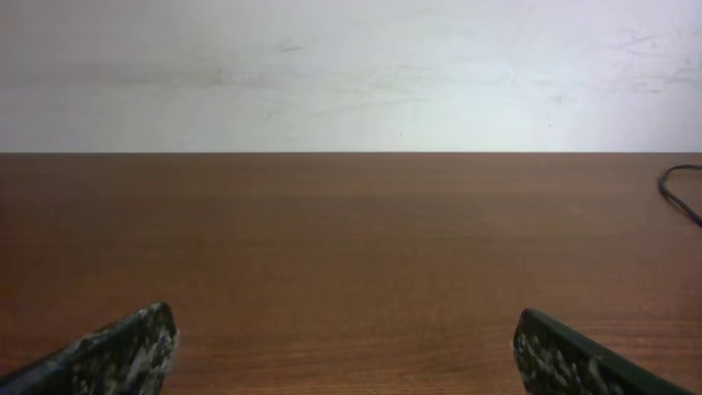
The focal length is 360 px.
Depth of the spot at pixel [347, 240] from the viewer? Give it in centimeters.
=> 40.7 cm
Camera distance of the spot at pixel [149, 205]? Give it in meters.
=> 0.459 m
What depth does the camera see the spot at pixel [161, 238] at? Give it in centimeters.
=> 40.1 cm
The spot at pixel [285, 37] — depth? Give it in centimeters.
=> 52.4 cm
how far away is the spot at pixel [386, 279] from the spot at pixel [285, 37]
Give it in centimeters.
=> 38.3 cm
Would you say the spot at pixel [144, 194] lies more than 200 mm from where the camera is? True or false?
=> true
